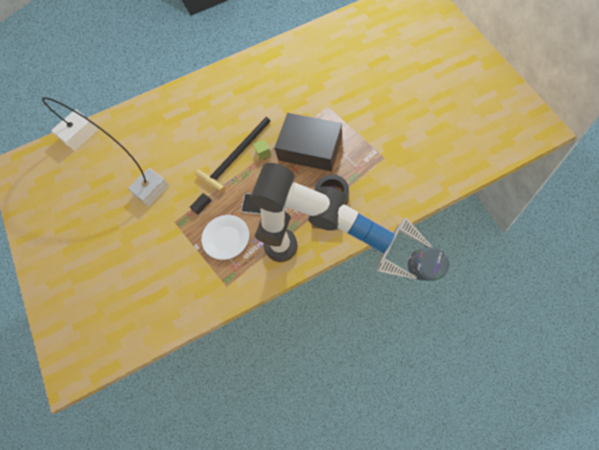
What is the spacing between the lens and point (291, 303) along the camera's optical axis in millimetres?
2125

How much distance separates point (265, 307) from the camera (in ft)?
6.999

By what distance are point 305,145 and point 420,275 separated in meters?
0.576

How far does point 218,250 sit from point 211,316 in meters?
0.198

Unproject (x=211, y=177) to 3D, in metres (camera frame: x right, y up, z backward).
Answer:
(-0.280, 0.152, -1.470)

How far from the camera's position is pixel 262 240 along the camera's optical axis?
123.1 centimetres

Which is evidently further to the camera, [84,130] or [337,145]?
[84,130]

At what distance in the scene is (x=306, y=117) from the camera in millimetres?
1460

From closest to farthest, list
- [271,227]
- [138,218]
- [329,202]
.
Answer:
[329,202] → [271,227] → [138,218]

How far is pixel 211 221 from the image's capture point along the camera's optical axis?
1416 mm

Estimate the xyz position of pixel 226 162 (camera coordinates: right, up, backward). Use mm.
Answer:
(-239, 203, -1487)

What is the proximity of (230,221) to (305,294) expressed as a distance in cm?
83.1

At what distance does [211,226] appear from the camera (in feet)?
4.638

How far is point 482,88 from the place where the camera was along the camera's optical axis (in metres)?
1.523

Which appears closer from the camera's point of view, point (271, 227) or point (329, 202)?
point (329, 202)

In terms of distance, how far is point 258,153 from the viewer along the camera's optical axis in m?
1.470

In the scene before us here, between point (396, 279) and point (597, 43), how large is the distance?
125.2 cm
